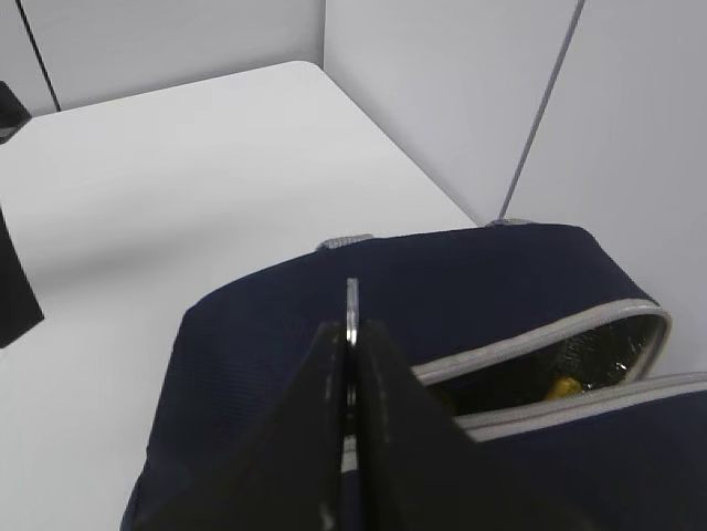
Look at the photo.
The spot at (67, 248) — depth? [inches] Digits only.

20.6

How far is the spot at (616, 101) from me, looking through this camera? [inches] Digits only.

15.4

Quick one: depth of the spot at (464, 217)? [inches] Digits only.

22.9

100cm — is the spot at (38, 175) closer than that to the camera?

yes

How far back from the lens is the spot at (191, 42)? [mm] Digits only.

718

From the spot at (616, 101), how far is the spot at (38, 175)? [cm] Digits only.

57.4

